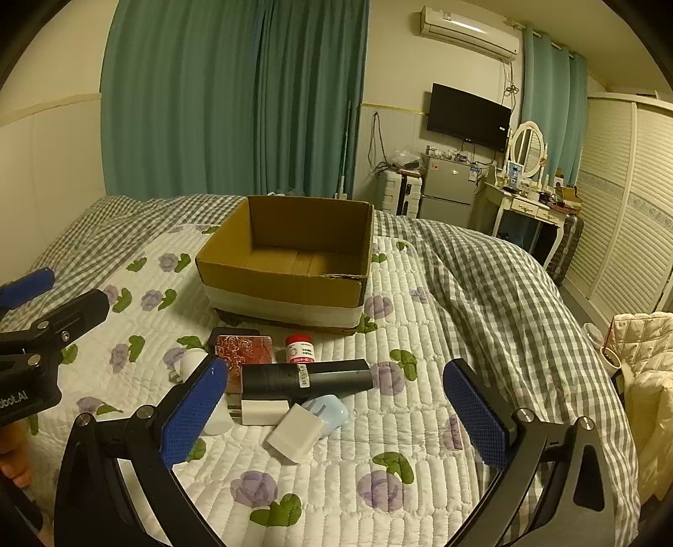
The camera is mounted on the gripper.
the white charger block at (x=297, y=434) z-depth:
22.1 centimetres
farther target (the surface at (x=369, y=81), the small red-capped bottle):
The surface at (x=369, y=81)
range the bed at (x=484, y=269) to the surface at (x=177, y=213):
70.7 centimetres
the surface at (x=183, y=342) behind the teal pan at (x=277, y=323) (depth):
Teal pan not visible
